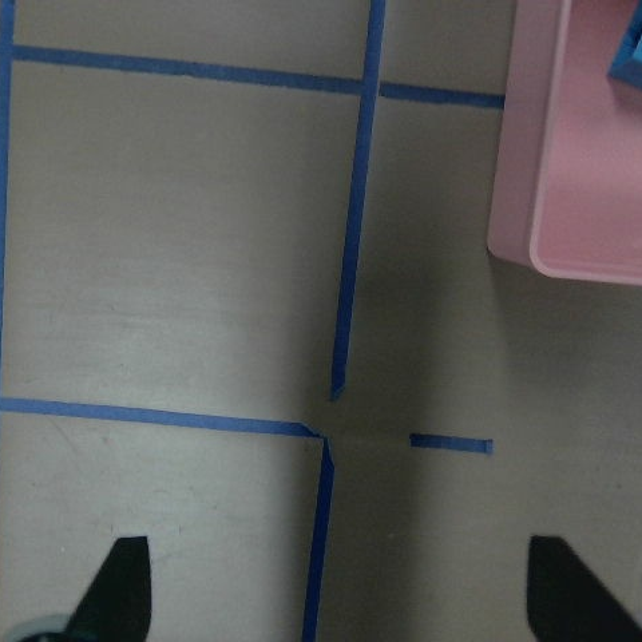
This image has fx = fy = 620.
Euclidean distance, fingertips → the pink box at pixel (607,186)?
38.6 centimeters
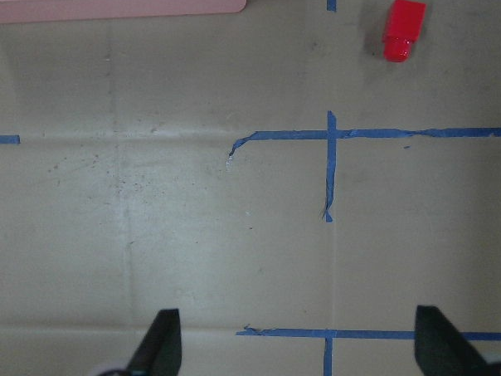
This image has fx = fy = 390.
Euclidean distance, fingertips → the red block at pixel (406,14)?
34.2 centimeters
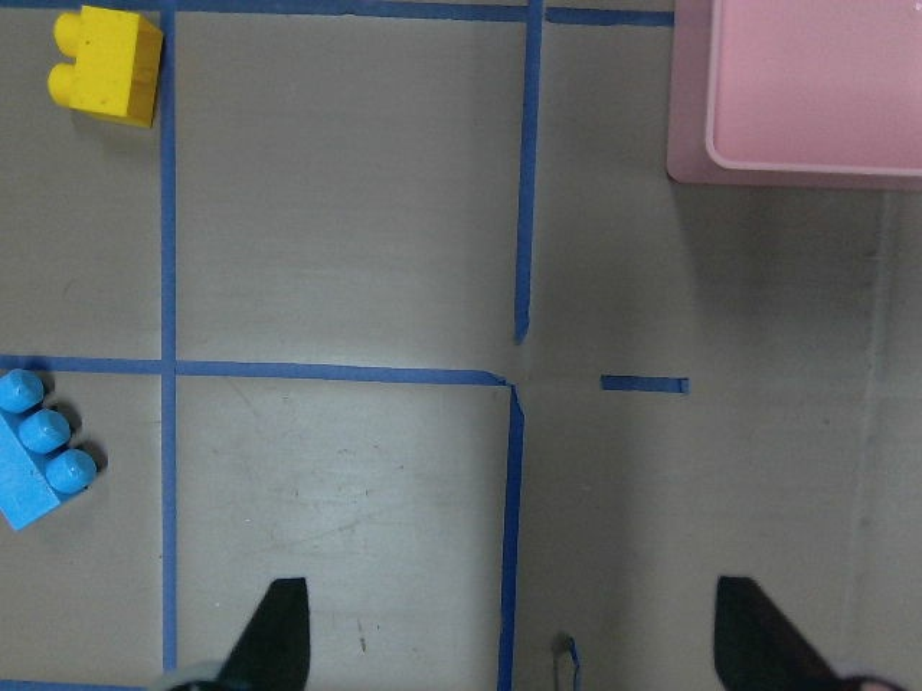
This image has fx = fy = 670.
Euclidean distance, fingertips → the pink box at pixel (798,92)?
40.8 centimeters
